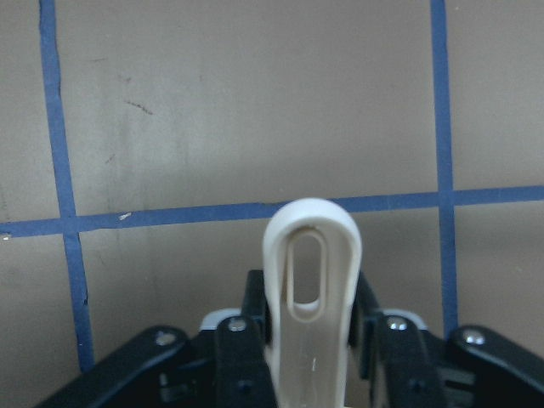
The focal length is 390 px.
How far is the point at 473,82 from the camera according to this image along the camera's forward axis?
0.247 metres

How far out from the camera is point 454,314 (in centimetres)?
25.2

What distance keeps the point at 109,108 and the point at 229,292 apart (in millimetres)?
138

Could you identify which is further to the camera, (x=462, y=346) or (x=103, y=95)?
(x=103, y=95)

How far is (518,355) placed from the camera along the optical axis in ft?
0.317

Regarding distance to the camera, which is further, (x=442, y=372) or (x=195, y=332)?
(x=195, y=332)

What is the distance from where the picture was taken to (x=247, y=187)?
247 millimetres

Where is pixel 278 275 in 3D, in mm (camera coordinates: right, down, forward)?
(1, 24, 131)

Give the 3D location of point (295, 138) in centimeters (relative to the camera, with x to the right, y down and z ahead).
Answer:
(1.2, -4.0, 24.7)

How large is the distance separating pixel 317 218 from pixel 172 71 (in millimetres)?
168

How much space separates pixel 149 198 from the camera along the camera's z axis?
9.72 inches

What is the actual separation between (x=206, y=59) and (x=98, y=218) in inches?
4.75

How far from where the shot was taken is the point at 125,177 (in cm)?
24.6

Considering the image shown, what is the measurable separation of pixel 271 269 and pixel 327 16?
7.22 inches

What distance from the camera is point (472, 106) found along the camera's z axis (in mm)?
248

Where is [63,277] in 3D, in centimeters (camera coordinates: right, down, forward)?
(-13.4, 4.7, 24.8)

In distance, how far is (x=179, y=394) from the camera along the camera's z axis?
10.2 centimetres

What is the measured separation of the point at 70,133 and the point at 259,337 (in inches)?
8.03

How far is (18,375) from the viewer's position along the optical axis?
250 mm

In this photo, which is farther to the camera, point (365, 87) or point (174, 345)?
point (365, 87)

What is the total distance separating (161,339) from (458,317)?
0.701 ft
